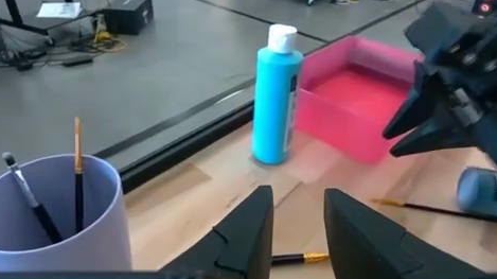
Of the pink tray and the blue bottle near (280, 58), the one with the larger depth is the pink tray.
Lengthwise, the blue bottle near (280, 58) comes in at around 16.5cm.
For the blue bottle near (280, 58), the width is 4.4cm.
